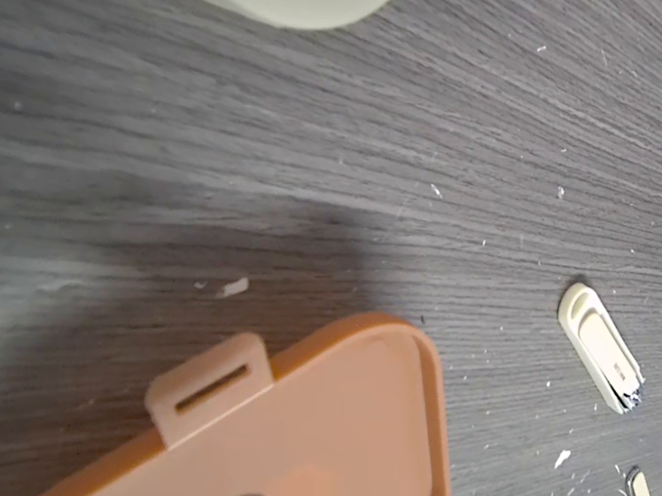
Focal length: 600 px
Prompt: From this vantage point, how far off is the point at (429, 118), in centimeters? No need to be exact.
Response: 17

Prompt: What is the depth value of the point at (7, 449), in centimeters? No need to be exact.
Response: 14

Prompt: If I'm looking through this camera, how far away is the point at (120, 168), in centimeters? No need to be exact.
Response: 13

